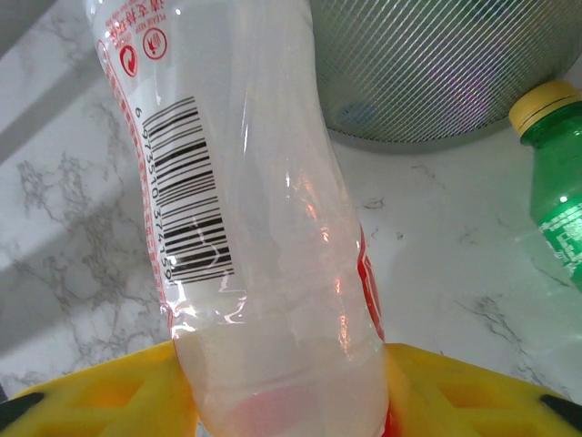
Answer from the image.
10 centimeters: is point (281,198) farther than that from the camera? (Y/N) N
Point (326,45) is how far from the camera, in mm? approx. 160 millimeters
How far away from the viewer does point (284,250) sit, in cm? approx. 6.6 centimeters
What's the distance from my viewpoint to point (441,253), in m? approx. 0.208 meters
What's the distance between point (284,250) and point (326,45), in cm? approx. 12.8 centimeters
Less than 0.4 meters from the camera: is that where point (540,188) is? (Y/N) Y
